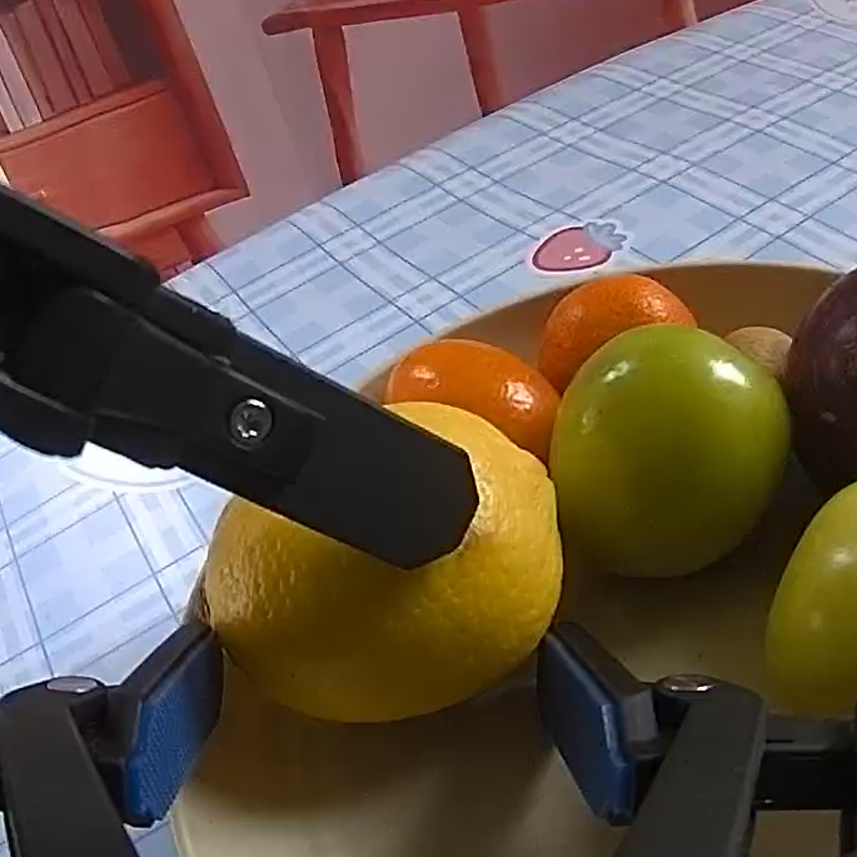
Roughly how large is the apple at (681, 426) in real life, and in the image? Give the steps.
Actual size ≈ 4.6 cm
Opposite edges: (589, 556), (736, 350)
Size in pixels = √((736 - 589)² + (556 - 350)²) = 253 px
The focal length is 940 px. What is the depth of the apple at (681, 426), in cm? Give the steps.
Depth = focal length × actual size / size in pixels = 940 × 4.6 / 253 = 17.1 cm
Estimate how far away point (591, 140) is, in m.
0.342
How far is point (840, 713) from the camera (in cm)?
11.9
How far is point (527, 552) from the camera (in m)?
0.130
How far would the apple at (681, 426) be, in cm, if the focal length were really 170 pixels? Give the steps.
Depth = focal length × actual size / size in pixels = 170 × 4.6 / 253 = 3.1 cm
